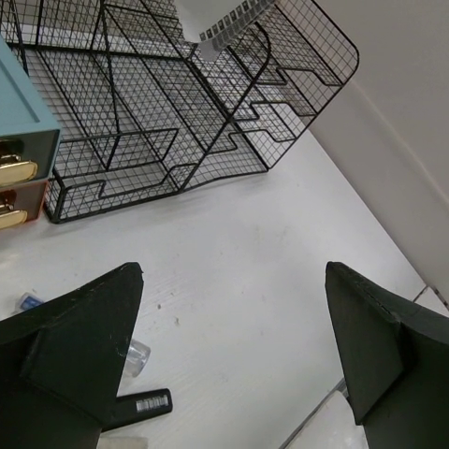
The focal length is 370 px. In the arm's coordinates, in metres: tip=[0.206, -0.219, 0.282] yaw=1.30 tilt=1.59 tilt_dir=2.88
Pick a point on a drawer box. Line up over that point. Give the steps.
Drawer box: pixel (0, 128)
Going straight down, the gripper lands at: (84, 415)
Error right in the image ≈ -0.135 m
Error up in the image ≈ 0.151 m
Image right, in the arm's axes = (cos(yaw), sin(yaw)) = (cos(1.30), sin(1.30)) = (0.267, 0.964)
Image up, in the arm's axes = (-sin(yaw), cos(yaw)) = (-0.964, 0.267)
Move = error right × image right + error up × image up = -0.135 × (0.267, 0.964) + 0.151 × (-0.964, 0.267) = (-0.182, -0.090) m
Target = tip + move = (0.206, -0.219) + (-0.182, -0.090) = (0.024, -0.309) m
Length of the move = √((-0.182)² + (-0.090)²) = 0.203 m
Lined up to begin with (within 0.02 m)? 0.203 ≥ 0.02, so no
